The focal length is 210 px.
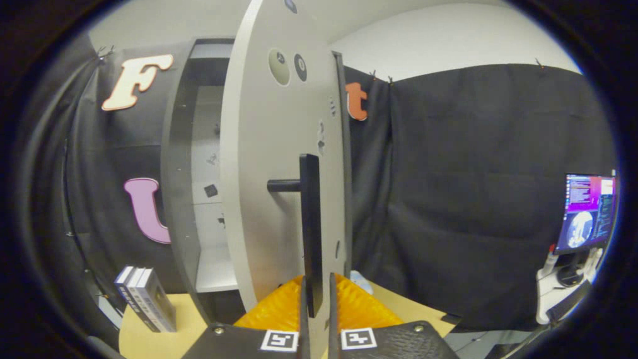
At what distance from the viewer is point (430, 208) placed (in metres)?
1.038

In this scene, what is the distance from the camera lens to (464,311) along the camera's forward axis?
72.5 centimetres

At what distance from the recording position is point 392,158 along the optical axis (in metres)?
1.269

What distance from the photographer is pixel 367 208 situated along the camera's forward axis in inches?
45.32

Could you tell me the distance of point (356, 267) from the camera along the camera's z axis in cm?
116.9

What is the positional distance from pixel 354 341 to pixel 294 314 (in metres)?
0.040

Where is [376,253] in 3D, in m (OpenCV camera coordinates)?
(0.383, 0.566, 1.263)

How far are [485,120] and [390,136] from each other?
0.640 m

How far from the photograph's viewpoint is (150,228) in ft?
1.724

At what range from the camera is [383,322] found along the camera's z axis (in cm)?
7.4

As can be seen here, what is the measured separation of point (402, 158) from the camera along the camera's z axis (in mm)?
1205

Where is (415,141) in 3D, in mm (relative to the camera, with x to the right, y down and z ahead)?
(573, -270, 1132)

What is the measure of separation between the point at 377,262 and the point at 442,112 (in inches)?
46.81

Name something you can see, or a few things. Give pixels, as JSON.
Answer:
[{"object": "upright handle", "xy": [311, 224]}, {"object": "tan table", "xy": [154, 345]}, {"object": "grey cabinet door", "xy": [279, 168]}]

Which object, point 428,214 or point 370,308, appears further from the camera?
point 428,214

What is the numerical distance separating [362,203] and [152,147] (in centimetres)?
106.3

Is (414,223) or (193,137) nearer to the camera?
(193,137)

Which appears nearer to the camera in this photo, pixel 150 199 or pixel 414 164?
pixel 150 199
